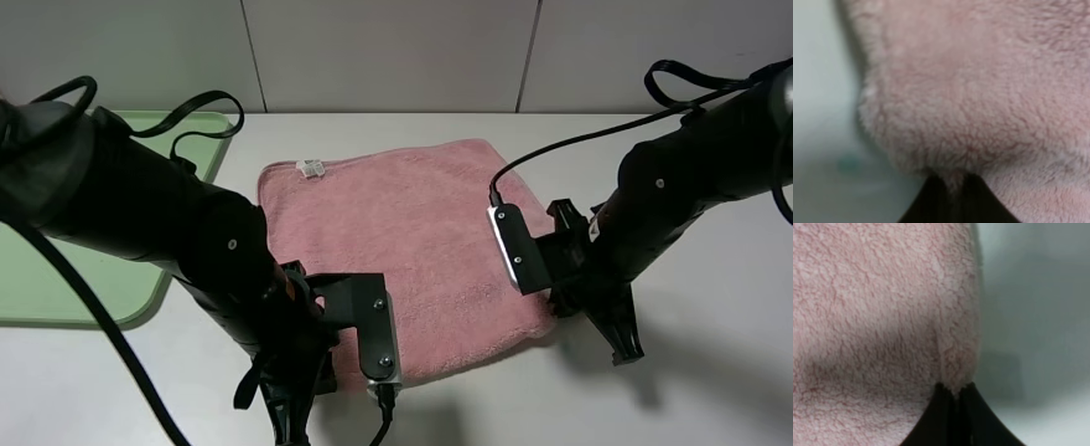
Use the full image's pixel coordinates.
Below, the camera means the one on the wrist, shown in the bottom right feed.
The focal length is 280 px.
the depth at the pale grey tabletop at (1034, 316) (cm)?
11.5 cm.
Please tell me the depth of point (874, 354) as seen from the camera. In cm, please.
11.4 cm.
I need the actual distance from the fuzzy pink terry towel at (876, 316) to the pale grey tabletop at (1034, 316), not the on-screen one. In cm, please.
6.3 cm.
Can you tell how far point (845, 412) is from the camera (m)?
0.118 m.
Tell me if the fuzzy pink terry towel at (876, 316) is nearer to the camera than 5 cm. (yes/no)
No.
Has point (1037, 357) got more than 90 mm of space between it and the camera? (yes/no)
Yes.
